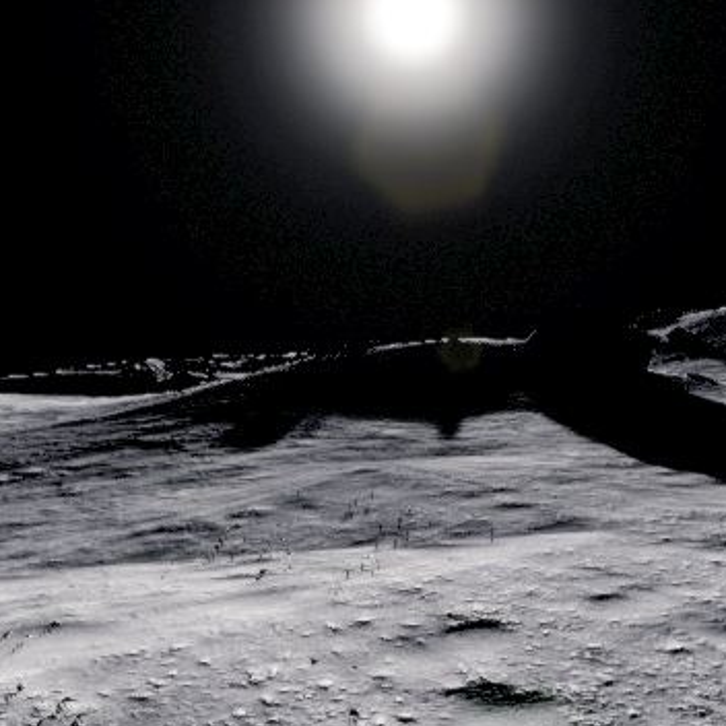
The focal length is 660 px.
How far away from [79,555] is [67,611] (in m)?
4.00

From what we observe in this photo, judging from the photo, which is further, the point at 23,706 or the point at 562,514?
the point at 562,514

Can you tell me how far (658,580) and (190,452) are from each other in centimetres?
1578

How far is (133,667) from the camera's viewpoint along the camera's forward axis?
443 centimetres

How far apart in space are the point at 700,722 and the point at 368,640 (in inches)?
90.8

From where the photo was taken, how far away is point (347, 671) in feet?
13.7

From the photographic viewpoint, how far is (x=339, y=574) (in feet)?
22.1

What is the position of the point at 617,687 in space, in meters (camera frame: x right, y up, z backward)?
(1.59, -2.05, -3.73)

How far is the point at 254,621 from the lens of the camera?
513 centimetres

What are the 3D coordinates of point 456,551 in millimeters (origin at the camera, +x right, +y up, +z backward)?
(1108, -2230, -7376)

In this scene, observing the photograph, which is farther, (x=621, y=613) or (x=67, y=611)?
(x=67, y=611)

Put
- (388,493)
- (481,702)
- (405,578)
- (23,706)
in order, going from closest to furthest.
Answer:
(481,702), (23,706), (405,578), (388,493)

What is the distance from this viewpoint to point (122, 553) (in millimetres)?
9902

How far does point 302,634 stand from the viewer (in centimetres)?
483

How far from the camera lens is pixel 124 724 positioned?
3.72 metres

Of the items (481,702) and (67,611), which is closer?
(481,702)

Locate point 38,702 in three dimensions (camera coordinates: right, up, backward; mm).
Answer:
(-1872, -2031, -4044)

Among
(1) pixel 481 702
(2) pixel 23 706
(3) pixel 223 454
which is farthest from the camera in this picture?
(3) pixel 223 454

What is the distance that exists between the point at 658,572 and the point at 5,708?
209 inches

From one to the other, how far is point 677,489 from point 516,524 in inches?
133

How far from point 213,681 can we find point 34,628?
95.2 inches

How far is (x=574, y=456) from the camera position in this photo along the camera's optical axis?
14008mm

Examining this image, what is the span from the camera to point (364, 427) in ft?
65.1
